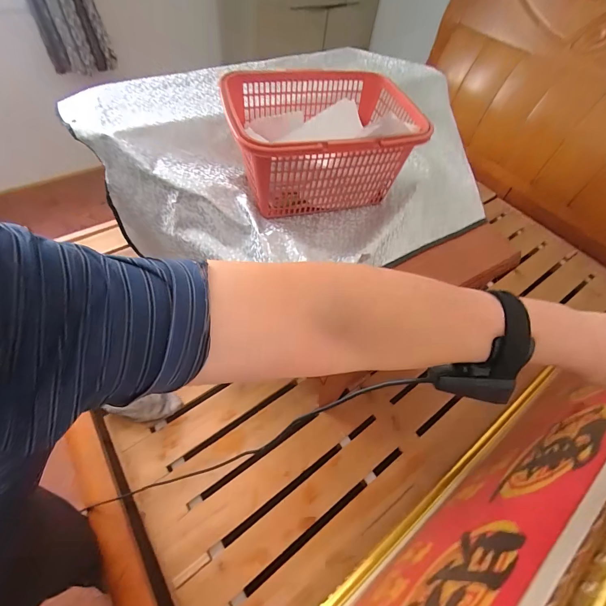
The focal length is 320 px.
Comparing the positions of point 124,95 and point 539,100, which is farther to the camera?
point 539,100

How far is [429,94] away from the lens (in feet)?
2.63

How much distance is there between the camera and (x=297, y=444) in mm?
857

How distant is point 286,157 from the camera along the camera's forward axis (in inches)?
18.74

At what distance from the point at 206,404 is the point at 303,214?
24.12 inches

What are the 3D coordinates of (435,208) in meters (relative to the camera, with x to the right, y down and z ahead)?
(0.293, -0.209, 0.705)

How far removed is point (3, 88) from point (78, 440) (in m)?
1.46

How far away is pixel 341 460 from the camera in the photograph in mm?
870

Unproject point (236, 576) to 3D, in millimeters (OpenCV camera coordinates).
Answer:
(-147, 606, 705)

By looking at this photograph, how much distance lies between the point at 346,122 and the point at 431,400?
763mm

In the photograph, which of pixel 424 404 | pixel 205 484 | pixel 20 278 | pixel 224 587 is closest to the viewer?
pixel 20 278

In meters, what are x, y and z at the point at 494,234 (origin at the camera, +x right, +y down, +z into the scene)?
(0.856, -0.304, 1.423)

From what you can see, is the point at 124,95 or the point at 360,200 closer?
the point at 360,200

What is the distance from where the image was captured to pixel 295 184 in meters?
0.55

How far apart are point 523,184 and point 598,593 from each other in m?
1.64

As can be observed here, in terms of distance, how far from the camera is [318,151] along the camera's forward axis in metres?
0.48

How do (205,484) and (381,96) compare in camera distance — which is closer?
(381,96)

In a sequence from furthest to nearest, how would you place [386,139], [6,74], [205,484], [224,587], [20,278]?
1. [6,74]
2. [205,484]
3. [224,587]
4. [386,139]
5. [20,278]

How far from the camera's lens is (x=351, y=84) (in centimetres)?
62.1

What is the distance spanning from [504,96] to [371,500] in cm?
167.0

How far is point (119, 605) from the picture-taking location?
0.60 meters

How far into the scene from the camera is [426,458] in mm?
859

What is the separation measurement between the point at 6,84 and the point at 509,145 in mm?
2132
